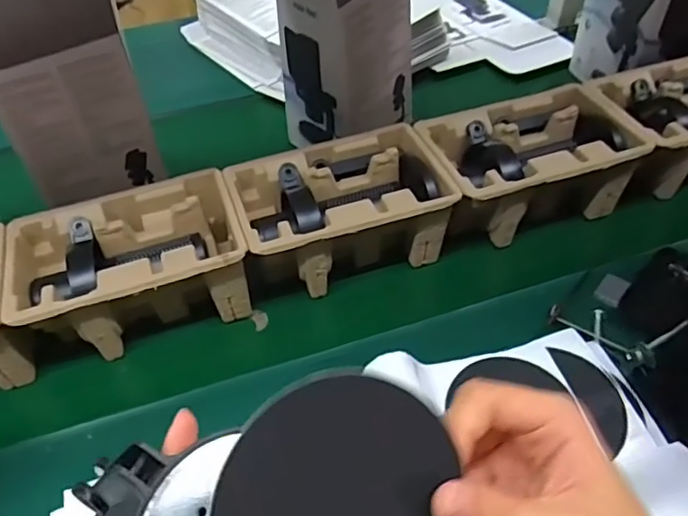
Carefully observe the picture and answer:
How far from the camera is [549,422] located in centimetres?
23.3

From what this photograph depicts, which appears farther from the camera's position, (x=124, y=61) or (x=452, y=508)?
(x=124, y=61)

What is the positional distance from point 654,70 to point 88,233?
713 millimetres

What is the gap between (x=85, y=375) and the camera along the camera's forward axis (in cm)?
59.6

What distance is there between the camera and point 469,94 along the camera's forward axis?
95.3 cm

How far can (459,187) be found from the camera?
591mm

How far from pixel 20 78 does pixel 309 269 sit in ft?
1.146

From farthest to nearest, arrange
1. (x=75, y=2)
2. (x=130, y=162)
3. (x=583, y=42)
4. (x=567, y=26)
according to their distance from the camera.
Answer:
(x=567, y=26) > (x=583, y=42) > (x=130, y=162) > (x=75, y=2)

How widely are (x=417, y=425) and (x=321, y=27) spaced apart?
54.9cm

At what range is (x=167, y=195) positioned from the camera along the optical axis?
0.617 m

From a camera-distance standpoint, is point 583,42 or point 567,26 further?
point 567,26

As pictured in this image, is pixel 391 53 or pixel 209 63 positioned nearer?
pixel 391 53

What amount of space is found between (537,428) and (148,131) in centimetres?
59.3

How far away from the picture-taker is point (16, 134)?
0.597 meters

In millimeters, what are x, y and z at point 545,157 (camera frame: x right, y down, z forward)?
(214, -107, 616)

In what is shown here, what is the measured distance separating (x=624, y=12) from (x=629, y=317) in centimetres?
45.0

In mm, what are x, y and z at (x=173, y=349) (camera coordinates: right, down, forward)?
(-186, 100, 616)

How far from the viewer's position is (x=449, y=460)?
214 mm

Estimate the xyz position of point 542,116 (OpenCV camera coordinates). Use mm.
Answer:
(241, -172, 703)

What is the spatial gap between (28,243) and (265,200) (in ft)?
0.830

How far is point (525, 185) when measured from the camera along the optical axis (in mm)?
600

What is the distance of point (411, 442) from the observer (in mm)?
210

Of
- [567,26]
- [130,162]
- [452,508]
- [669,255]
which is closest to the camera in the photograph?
[452,508]
